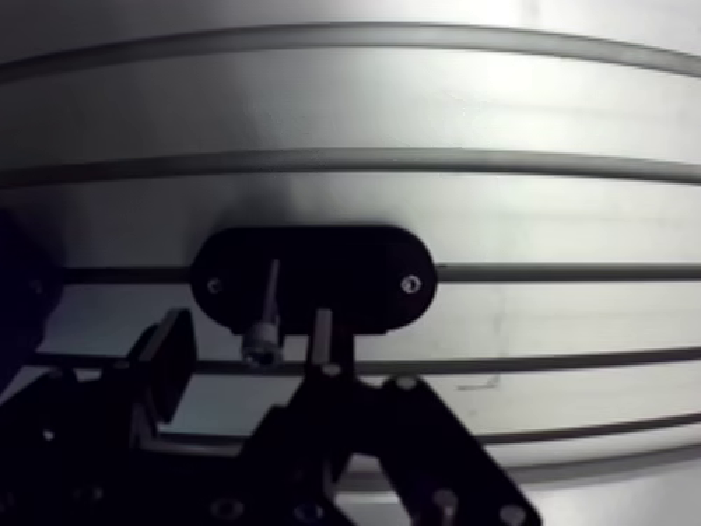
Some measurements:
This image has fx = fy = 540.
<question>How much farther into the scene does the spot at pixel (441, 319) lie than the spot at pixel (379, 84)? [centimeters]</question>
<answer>4.3</answer>
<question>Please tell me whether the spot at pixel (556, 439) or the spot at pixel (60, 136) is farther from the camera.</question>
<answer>spot at pixel (556, 439)</answer>
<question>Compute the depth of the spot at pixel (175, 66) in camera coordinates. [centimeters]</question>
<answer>19.4</answer>
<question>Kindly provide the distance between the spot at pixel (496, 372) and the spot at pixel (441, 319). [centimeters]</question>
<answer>4.4</answer>
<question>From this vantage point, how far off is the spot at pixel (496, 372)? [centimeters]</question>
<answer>25.4</answer>
